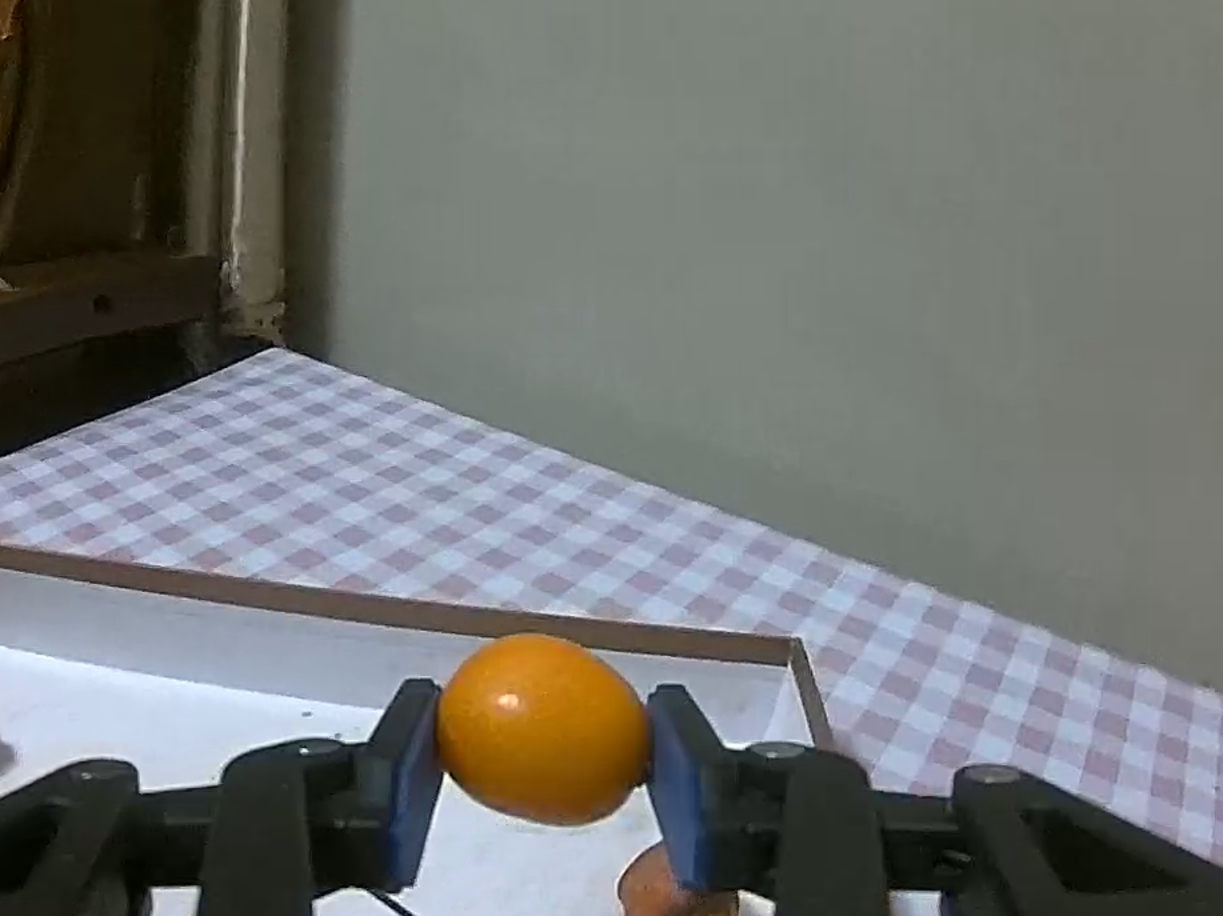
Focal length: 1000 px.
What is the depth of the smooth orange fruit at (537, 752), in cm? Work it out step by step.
Actual span ≈ 2.5 cm
Edge pixels: (520, 817), (568, 643)
Apparent span = √((568 − 520)² + (817 − 643)²) = 180 px
Depth = focal length × actual span / apparent span = 1000 × 2.5 / 180 = 13.9 cm
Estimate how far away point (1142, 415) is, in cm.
39.4
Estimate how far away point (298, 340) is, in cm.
71.8
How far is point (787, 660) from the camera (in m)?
0.32
